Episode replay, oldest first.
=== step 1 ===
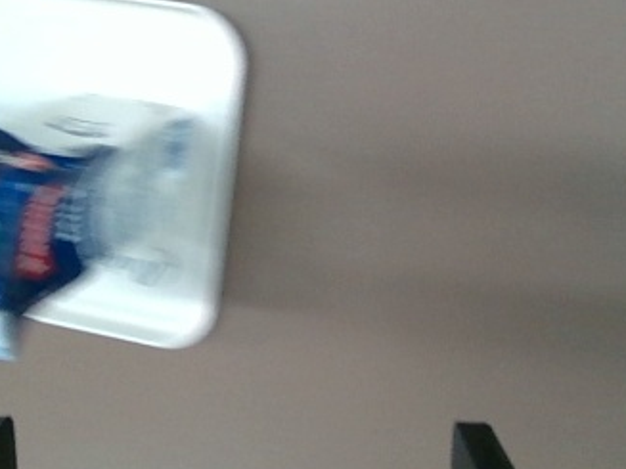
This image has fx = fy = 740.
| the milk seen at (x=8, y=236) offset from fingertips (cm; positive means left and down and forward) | [9.6, -2.1, 12.4] |
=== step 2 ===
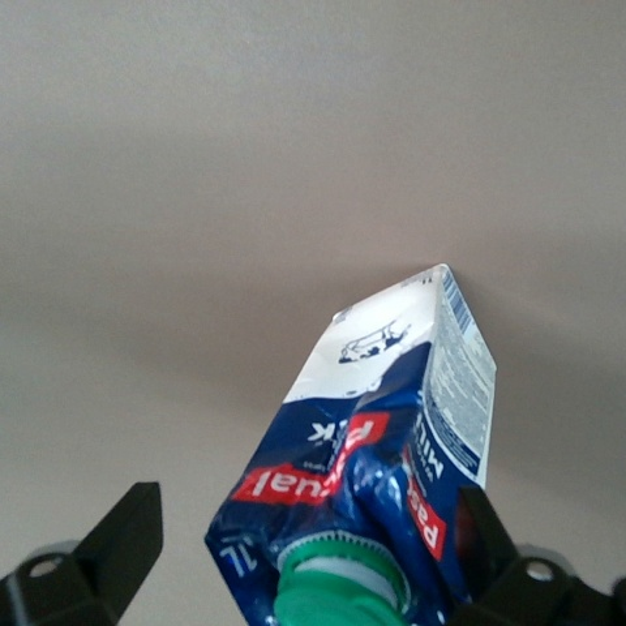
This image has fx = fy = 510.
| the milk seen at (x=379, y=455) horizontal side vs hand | right |
